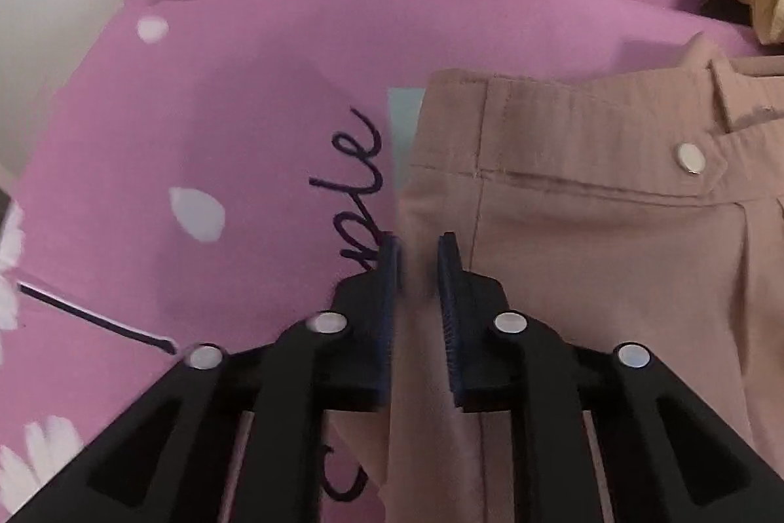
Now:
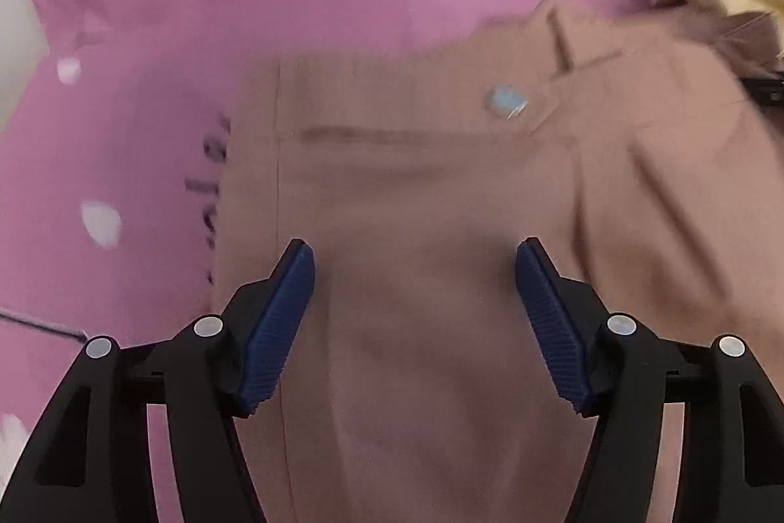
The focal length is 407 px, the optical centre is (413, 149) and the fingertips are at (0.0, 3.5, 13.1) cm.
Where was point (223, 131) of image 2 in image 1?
[355, 126]
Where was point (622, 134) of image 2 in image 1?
[777, 201]
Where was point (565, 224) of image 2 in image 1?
[728, 289]
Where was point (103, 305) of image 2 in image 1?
[193, 308]
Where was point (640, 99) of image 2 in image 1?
out of view
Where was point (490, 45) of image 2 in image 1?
[667, 93]
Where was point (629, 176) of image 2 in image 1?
[782, 245]
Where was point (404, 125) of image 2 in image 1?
[608, 176]
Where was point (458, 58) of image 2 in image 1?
[646, 106]
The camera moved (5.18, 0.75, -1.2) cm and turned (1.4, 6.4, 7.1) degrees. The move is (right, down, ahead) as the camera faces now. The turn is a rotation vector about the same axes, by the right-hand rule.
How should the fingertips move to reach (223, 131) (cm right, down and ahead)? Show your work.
Same point in image 1: (355, 126)
Lens distortion: too large to triangulate
Depth by eye ≈ 20.2 cm
Right of the camera ≈ -10.3 cm
Down from the camera ≈ -1.0 cm
From the fingertips = (right, down, depth) − fingertips = (-10.3, -1.0, 20.2) − (0.0, 3.5, 13.1) = (-10.3, -4.5, 7.1) cm
Between the fingers? no
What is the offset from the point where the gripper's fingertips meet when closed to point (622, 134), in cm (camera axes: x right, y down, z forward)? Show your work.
Same point in image 1: (777, 201)
Lens distortion: too large to triangulate
Depth by eye ≈ 15.8 cm
Right of the camera ≈ 9.0 cm
Down from the camera ≈ -0.6 cm
From the fingertips = (right, down, depth) − fingertips = (9.0, -0.6, 15.8) − (0.0, 3.5, 13.1) = (9.0, -4.1, 2.7) cm
Between the fingers? no
